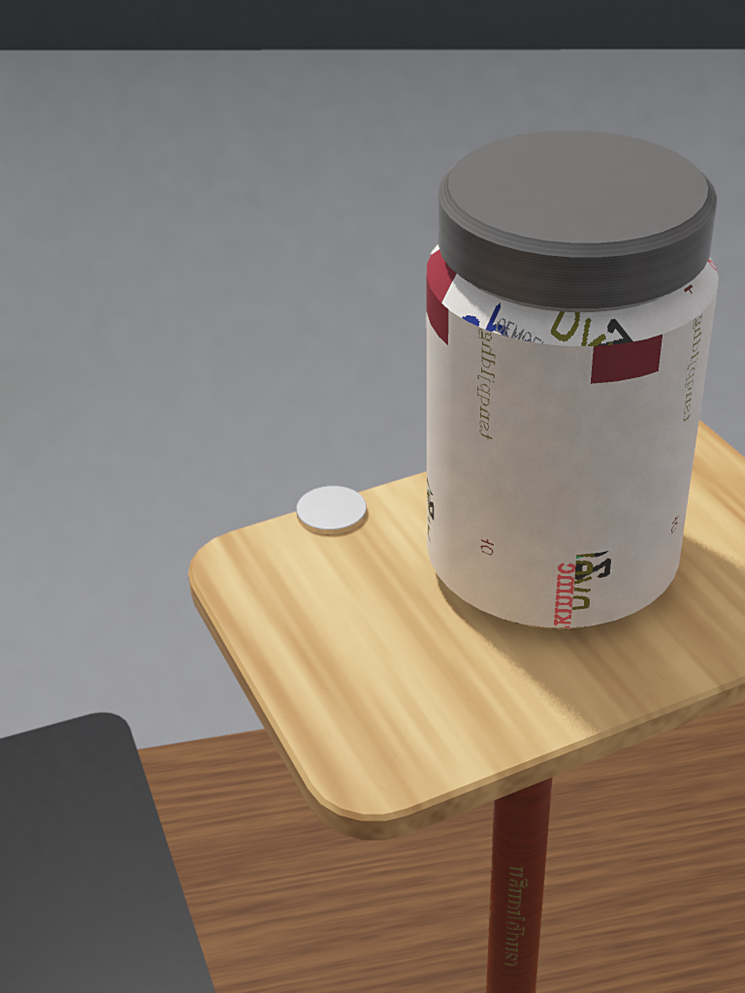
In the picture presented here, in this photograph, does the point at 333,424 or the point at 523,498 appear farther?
the point at 333,424

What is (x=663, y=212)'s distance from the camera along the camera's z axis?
0.278 metres

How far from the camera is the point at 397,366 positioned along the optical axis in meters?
2.381

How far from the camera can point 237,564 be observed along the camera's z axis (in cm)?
35.3

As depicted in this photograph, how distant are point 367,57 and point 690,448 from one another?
11.020ft

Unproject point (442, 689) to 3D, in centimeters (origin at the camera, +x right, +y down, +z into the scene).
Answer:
(1.6, 4.3, 31.7)

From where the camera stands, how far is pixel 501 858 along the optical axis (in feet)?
1.324

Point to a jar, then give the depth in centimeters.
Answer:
(566, 372), 28.2 centimeters

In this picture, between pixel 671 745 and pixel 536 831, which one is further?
pixel 671 745

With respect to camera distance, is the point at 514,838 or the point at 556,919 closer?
the point at 514,838

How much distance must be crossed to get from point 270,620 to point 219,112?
3.064 metres

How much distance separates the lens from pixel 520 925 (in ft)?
1.373

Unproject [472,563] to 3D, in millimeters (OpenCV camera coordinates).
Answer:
(23, 15, 322)

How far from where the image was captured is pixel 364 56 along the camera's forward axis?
137.88 inches

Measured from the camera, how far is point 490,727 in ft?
1.009

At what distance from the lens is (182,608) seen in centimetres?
191.5

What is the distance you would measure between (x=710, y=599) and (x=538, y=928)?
0.139 metres
